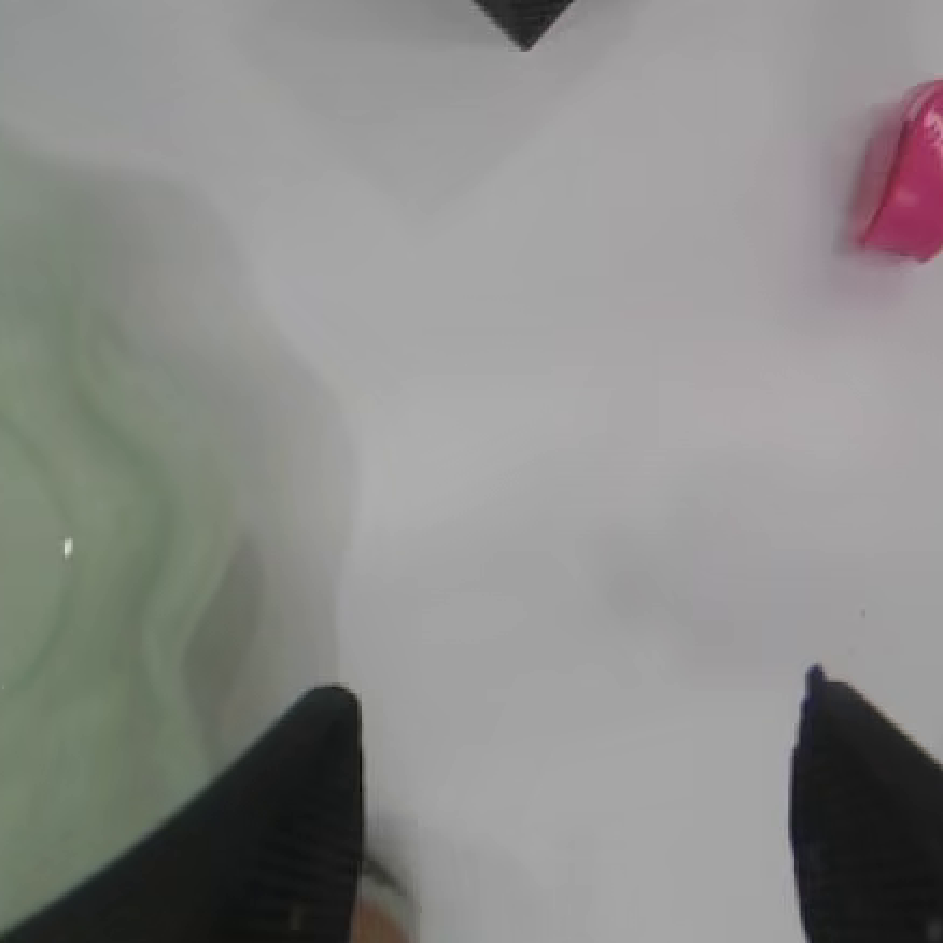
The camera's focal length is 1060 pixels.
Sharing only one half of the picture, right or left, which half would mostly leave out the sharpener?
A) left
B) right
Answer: A
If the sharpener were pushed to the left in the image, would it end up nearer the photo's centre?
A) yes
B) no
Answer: A
